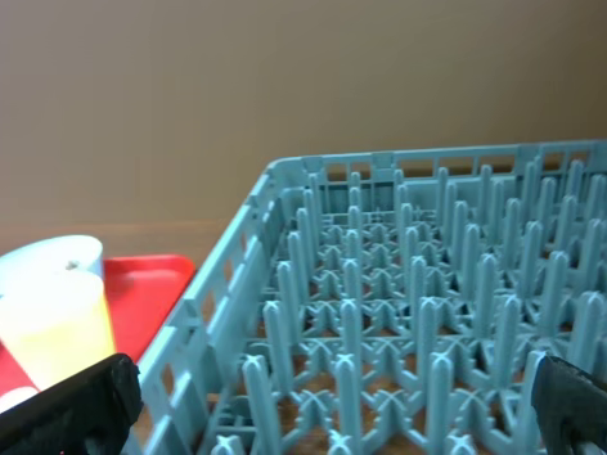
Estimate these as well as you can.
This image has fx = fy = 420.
viewer distance to the yellow cup (inches) = 12.7
